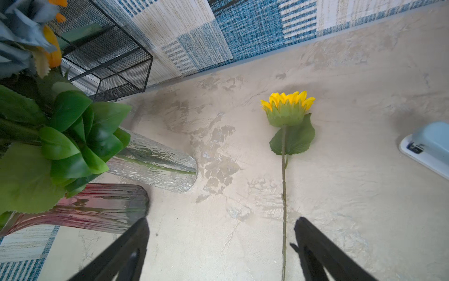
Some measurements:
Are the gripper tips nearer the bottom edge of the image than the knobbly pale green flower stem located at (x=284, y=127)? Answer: yes
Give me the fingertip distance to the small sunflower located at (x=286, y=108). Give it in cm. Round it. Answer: 22 cm
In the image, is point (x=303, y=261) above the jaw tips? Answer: no
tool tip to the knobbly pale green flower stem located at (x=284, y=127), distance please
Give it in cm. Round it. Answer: 24 cm
